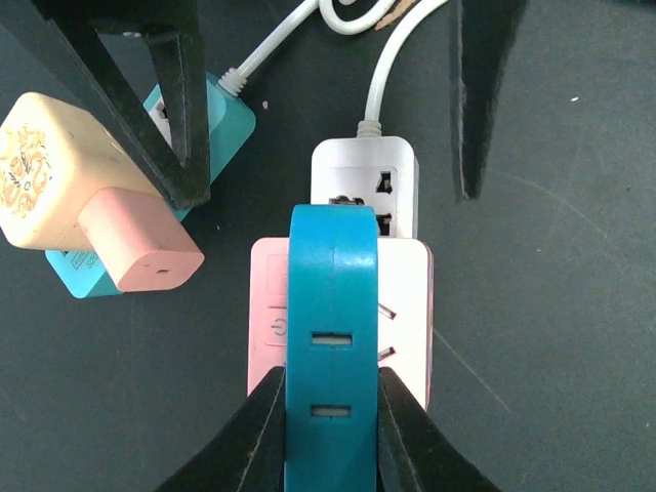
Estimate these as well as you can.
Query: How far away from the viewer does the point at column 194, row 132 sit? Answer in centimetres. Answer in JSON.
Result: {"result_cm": 14.3}
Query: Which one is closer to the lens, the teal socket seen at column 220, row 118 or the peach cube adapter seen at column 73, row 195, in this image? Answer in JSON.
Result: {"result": "peach cube adapter"}
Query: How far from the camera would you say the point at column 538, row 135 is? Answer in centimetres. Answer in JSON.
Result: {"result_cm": 19.1}
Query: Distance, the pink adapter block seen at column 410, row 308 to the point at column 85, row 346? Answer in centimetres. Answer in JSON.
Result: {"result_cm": 27.0}
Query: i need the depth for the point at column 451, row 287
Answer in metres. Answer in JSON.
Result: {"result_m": 0.205}
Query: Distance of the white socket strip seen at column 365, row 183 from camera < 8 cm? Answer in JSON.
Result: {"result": false}
